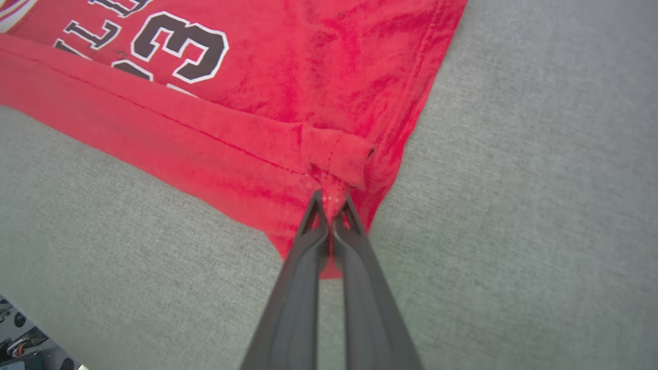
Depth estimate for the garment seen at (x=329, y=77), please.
16 centimetres
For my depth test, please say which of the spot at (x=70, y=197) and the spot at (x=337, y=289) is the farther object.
The spot at (x=70, y=197)
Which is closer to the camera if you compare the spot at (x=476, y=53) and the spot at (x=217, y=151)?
The spot at (x=217, y=151)
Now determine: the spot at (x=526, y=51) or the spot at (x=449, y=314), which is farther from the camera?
The spot at (x=526, y=51)
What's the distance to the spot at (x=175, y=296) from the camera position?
15 centimetres
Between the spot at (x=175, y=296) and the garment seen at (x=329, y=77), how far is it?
16 centimetres
